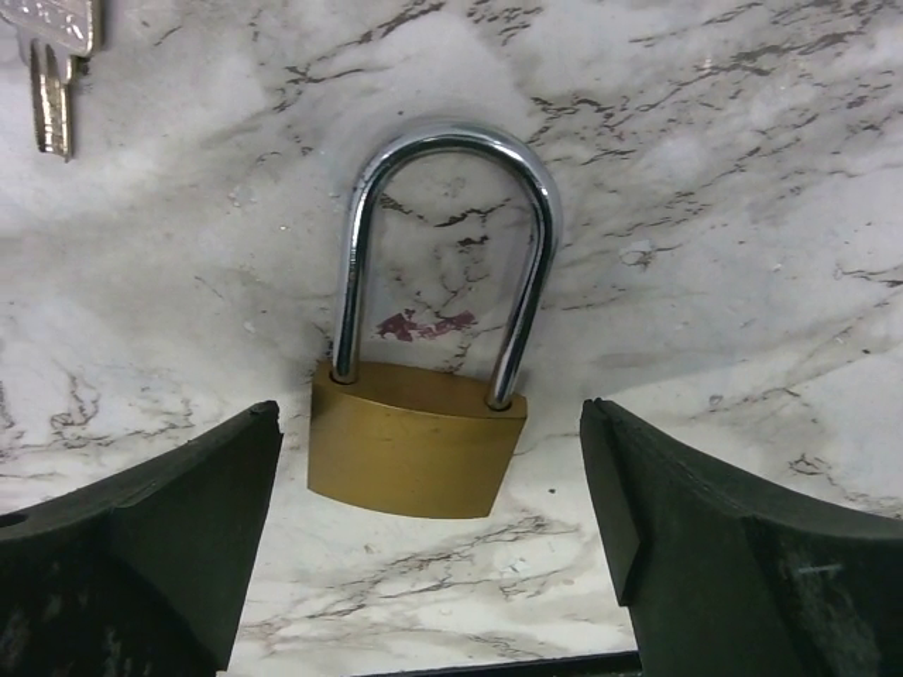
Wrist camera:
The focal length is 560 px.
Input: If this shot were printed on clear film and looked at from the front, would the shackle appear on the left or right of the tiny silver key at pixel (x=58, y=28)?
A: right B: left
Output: A
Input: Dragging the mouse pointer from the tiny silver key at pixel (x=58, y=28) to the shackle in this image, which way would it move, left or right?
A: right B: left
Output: A
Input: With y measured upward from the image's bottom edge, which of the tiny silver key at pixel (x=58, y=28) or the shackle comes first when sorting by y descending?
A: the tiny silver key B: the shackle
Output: A
